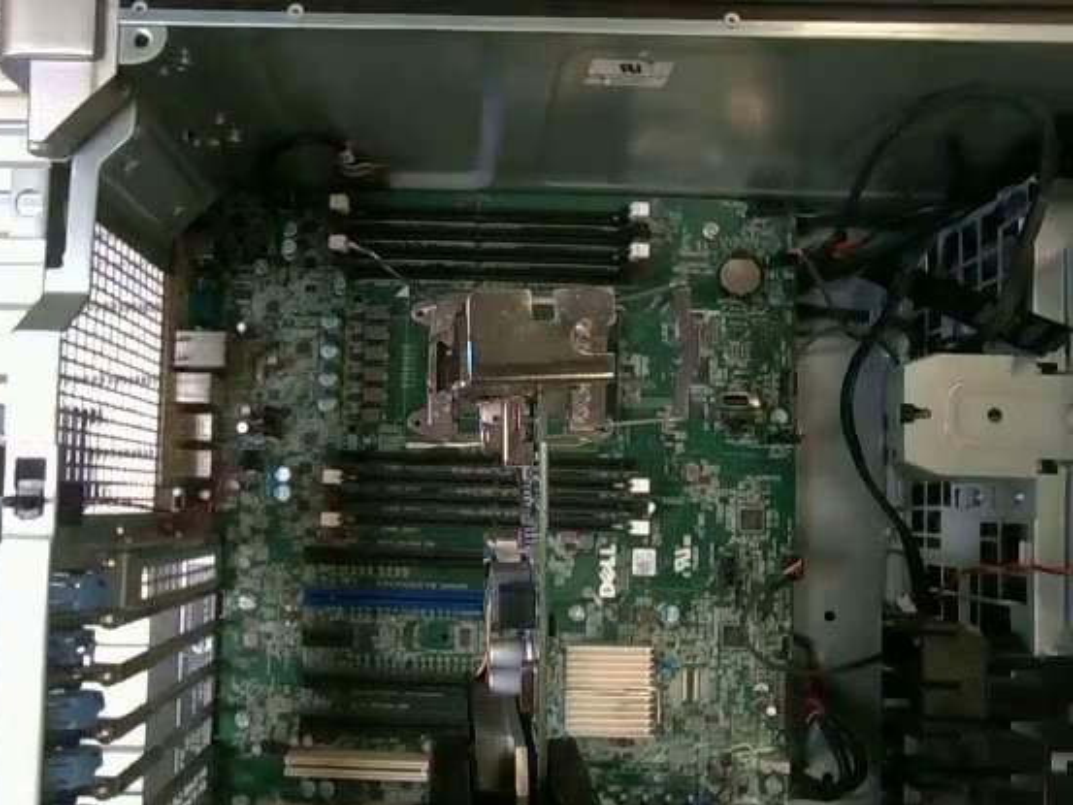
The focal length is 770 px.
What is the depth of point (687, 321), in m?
0.386
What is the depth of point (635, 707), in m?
0.379
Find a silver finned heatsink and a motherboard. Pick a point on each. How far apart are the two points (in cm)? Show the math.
Silver finned heatsink: at (604, 691), depth ≈ 38.0 cm
Motherboard: at (687, 505), depth ≈ 38.4 cm
Offset in the image plane ≈ 10.2 cm
Depth offset = 38.4 − 38.0 = 0.4 cm
Total distance = √(offset in the image plane² + depth offset²) = √(10.2² + 0.4²) = 10.2 cm
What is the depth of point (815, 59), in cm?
25.8
